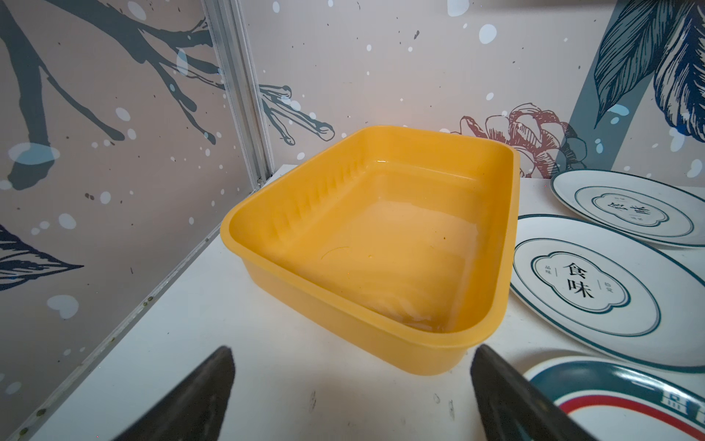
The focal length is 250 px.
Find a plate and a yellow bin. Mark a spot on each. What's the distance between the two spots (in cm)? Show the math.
Plate: at (600, 283), depth ~ 24.7 cm
Yellow bin: at (375, 237), depth ~ 30.8 cm
Gap in the image plane ~ 22.2 cm
Depth gap = 30.8 - 24.7 = 6.1 cm
Straight-line distance = sqrt(gap in the image plane**2 + depth gap**2) = sqrt(22.2**2 + 6.1**2) = 23.0 cm
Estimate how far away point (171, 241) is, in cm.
34.6
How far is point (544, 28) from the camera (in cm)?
35.0
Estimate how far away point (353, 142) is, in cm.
41.2
